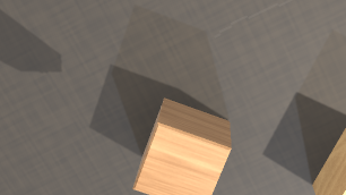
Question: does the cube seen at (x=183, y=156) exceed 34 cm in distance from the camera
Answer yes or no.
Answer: No

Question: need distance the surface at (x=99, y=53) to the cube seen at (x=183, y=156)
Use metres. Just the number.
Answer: 0.046

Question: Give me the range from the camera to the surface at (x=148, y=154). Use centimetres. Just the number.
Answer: 16.8

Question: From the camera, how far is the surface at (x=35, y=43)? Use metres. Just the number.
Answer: 0.184

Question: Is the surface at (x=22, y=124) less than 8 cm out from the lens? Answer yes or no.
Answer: No

